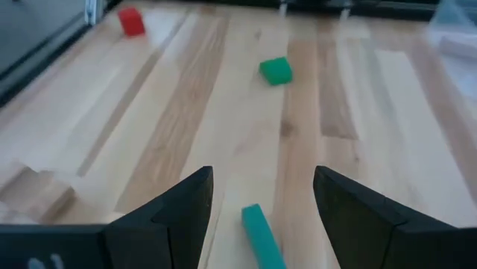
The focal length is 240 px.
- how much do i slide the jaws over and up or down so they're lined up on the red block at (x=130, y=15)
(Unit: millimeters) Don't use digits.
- Left one hundred eighty-two millimetres, up one hundred millimetres.
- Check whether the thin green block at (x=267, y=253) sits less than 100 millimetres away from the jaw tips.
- Yep.
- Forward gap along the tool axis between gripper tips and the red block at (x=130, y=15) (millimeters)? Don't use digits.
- Three hundred eight millimetres.
